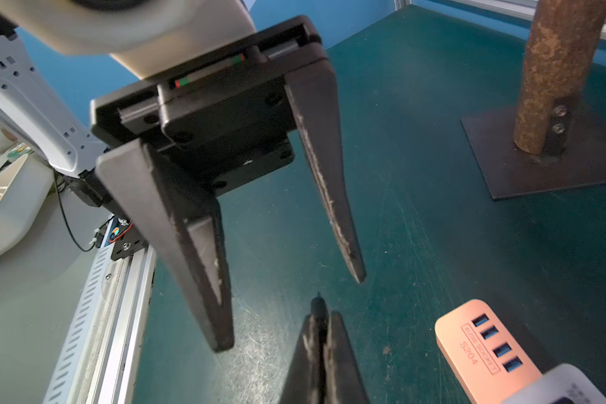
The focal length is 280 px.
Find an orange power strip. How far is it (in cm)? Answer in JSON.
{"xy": [491, 364], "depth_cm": 20.8}
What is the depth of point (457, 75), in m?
0.497
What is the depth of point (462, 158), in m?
0.379
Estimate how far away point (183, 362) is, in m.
0.331
